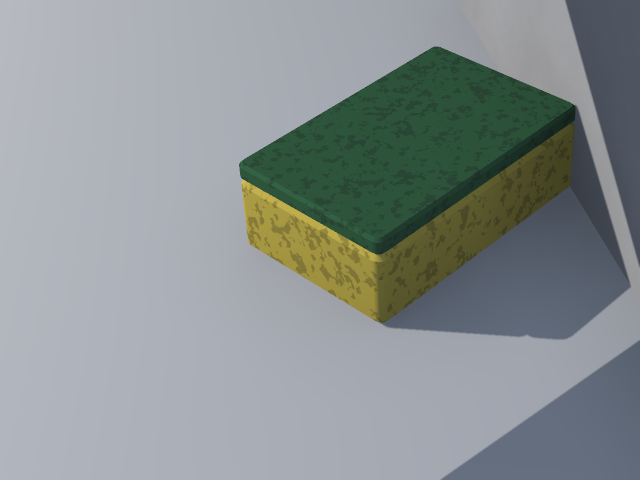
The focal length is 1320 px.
What distance separates the sponge @ (407, 179) from pixel (257, 242), in centimetres? -> Approx. 5.5 cm.
Is the sponge @ (407, 179) less than 20 cm from the camera? -> No.
What depth does the camera see pixel (130, 239) at, in centimetres? -> Approx. 42.7 cm.
Compare the depth of pixel (462, 51) and pixel (257, 242); which is closer to the camera? -> Pixel (257, 242).
